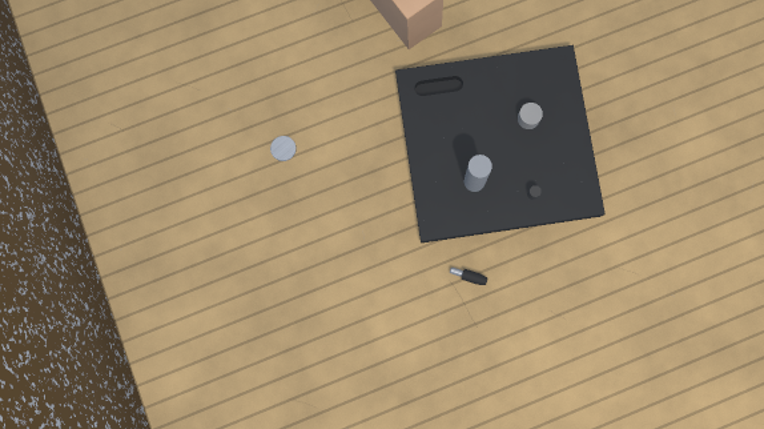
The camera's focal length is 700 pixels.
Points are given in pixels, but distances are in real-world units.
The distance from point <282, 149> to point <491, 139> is 7.2 in.
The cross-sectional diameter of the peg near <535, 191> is 0.4 in.
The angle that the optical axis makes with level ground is 81°.
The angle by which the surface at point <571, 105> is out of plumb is 90°.
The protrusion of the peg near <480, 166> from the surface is 2.3 in.
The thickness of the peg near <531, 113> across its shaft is 0.8 in.
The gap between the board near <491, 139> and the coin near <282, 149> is 3.8 in.
